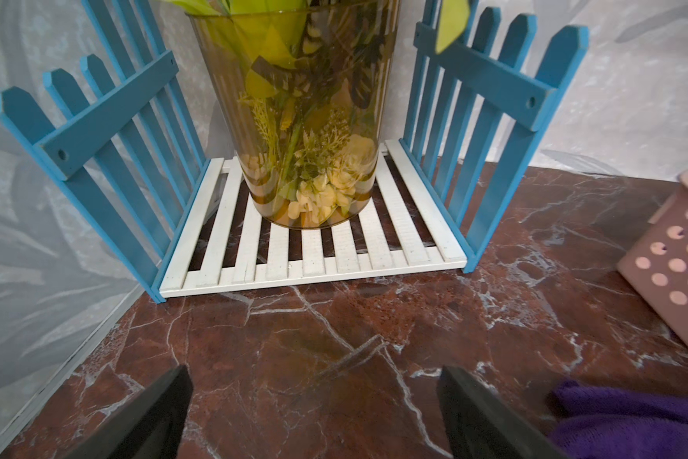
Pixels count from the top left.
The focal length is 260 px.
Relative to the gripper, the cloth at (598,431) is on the right.
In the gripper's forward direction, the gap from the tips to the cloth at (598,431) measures 13 millimetres.
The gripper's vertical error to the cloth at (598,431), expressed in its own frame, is 56 millimetres down.
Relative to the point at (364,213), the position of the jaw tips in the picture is lower.
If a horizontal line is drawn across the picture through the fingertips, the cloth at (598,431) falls below it.
